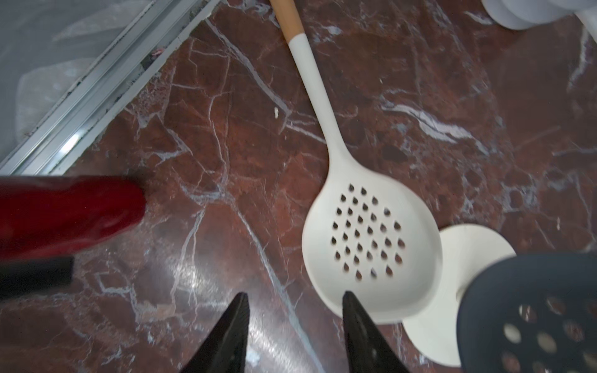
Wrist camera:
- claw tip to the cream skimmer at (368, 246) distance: 4.2 inches
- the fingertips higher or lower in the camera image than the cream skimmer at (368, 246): lower
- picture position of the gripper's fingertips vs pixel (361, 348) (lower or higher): higher
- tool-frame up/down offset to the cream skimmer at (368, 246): 1.5 inches down
